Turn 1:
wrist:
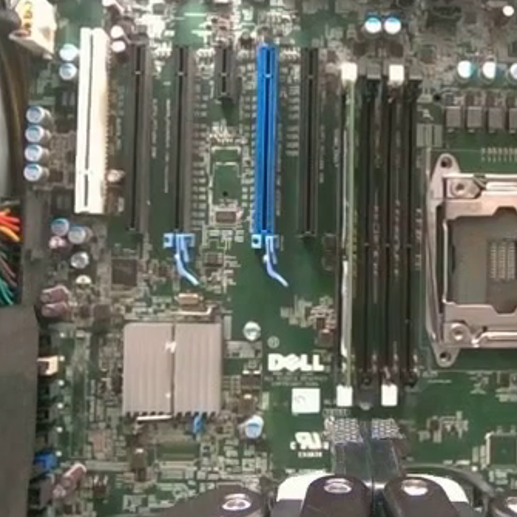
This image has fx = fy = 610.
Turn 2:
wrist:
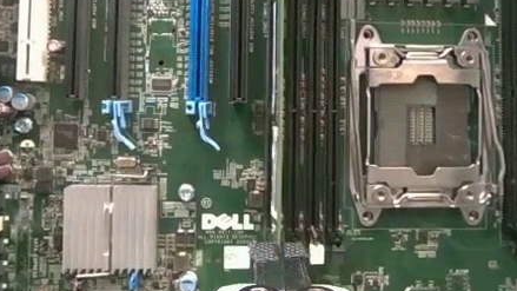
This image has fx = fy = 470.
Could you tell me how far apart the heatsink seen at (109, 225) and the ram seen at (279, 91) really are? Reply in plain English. The real-world distance between the heatsink seen at (109, 225) and the ram seen at (279, 91) is approximately 10.6 centimeters.
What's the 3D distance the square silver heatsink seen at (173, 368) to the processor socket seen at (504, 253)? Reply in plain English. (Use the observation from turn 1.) The square silver heatsink seen at (173, 368) and the processor socket seen at (504, 253) sit about 16.7 centimeters from each other.
